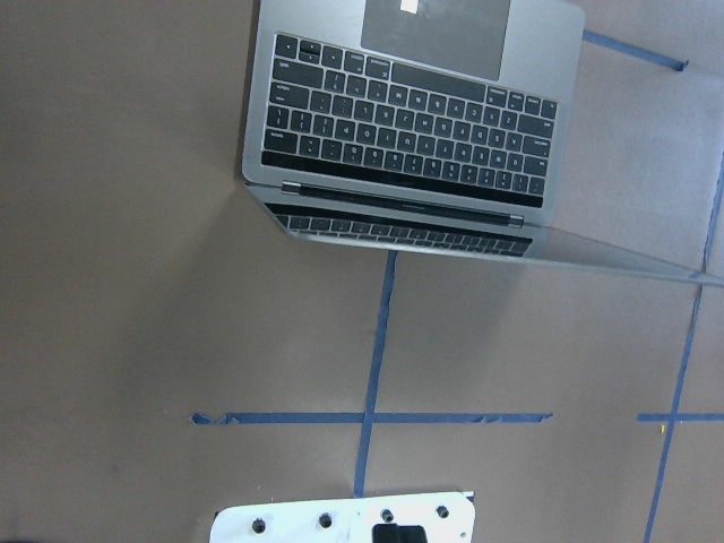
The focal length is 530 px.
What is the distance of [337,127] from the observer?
1.435 feet

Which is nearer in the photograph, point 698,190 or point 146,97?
point 146,97

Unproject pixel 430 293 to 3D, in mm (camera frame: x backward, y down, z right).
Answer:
(-498, 18, 64)

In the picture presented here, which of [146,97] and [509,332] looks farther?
[509,332]

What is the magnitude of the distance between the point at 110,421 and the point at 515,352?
14.92 inches

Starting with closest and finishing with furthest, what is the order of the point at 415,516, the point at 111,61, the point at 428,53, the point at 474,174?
the point at 111,61 → the point at 428,53 → the point at 474,174 → the point at 415,516

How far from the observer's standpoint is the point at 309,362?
1.532ft

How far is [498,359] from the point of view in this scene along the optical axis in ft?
1.752

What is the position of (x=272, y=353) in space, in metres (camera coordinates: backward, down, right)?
(-0.454, 0.068, -0.078)

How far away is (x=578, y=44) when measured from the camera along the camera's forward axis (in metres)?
0.507

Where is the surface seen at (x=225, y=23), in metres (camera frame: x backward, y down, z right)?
(-0.407, -0.195, -0.106)

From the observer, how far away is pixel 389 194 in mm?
460

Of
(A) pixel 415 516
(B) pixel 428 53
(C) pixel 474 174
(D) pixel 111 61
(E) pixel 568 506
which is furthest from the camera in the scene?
(E) pixel 568 506

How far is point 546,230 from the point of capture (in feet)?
1.621

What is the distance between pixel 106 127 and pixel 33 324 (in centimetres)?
15.6

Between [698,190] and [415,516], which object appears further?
[698,190]

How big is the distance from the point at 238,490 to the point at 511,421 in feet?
0.925

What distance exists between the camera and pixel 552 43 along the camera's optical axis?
1.630 feet

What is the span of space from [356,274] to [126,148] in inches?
8.30

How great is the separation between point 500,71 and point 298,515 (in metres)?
0.445

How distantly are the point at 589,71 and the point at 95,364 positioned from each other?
1.726 feet

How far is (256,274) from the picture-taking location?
0.441m

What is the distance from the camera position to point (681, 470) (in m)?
0.647
